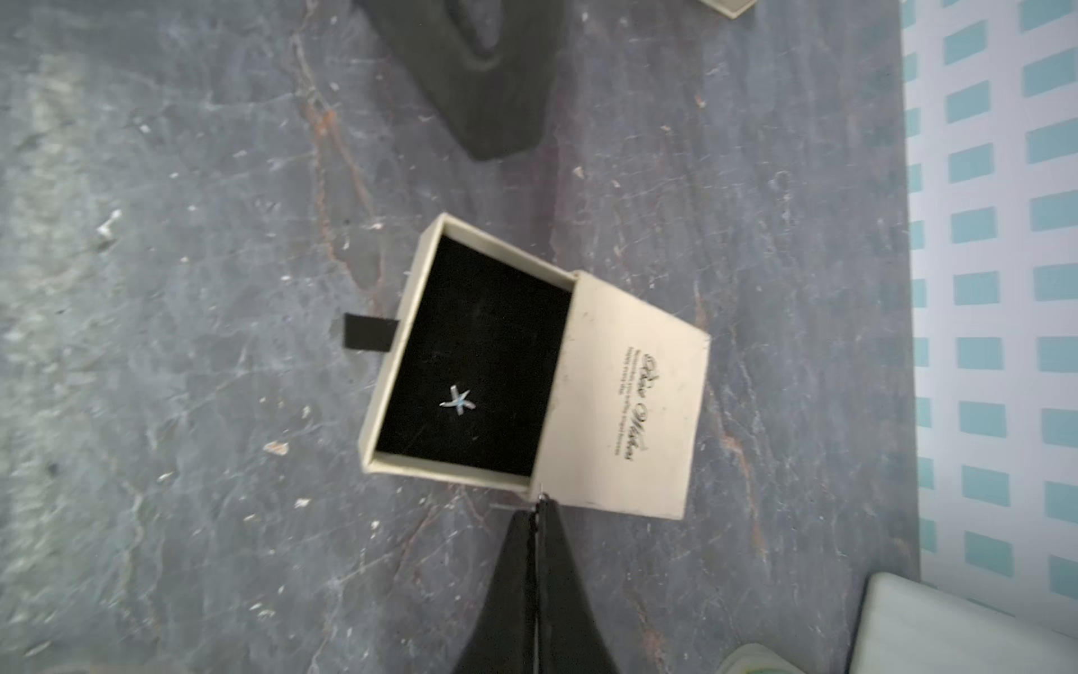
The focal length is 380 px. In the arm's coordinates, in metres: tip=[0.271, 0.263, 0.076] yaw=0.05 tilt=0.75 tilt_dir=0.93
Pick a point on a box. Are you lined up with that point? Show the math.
Box: pixel (578, 368)
Going straight down, the gripper lands at: (450, 475)
Gap right in the picture ≈ 0.036 m
Gap up in the picture ≈ 0.040 m
Picture right, in the arm's axes = (cos(yaw), sin(yaw)) = (cos(0.05), sin(0.05)) = (0.999, 0.050)
Picture up, in the arm's axes = (-sin(yaw), cos(yaw)) = (-0.050, 0.999)
Move = gap right × picture right + gap up × picture up = 0.036 × (0.999, 0.050) + 0.040 × (-0.050, 0.999) = (0.034, 0.042) m
Target = tip + move = (0.271, 0.263) + (0.034, 0.042) = (0.305, 0.305) m
Length of the move = √(0.034² + 0.042²) = 0.054 m
Lined up (within 0.02 m)? 0.054 ≥ 0.02, so no
